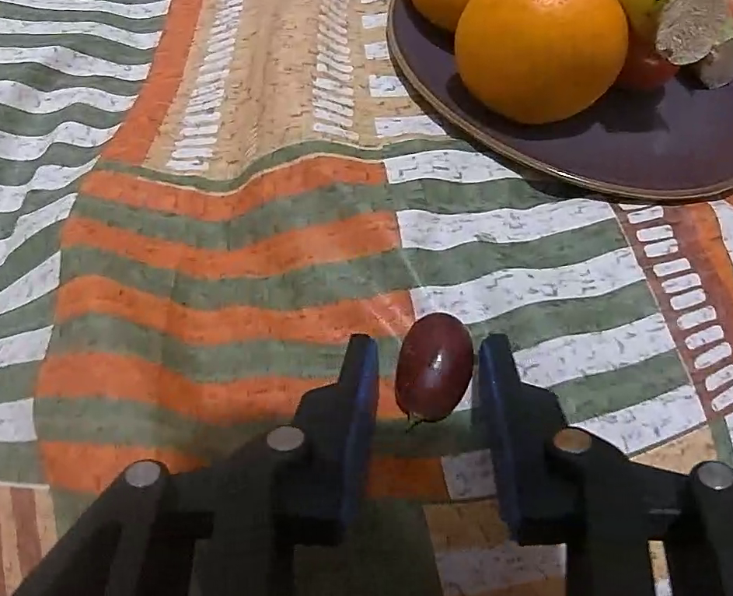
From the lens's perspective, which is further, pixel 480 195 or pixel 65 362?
pixel 480 195

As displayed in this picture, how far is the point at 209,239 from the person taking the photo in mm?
153

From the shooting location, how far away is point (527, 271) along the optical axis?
13.5cm

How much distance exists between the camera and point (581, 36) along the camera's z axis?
0.404 feet

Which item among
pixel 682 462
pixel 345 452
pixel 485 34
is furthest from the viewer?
pixel 485 34

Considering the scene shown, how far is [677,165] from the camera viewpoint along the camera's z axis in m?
0.148

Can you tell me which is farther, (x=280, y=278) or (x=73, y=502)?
(x=280, y=278)

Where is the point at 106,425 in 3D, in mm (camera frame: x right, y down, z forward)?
(-65, 33, 103)

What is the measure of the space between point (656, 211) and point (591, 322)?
52 mm

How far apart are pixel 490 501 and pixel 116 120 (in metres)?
0.197

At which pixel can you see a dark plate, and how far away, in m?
(664, 147), 0.156 m

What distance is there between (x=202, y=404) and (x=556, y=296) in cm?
10.3

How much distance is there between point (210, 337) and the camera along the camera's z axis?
13.2 cm

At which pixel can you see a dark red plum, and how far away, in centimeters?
(433, 376), 11.4 centimeters

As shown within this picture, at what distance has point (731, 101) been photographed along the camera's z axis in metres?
0.161

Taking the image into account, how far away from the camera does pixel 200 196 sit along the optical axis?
160 mm

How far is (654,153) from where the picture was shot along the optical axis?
0.154m

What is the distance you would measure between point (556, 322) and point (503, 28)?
0.300 feet

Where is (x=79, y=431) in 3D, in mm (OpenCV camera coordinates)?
(-73, 36, 103)
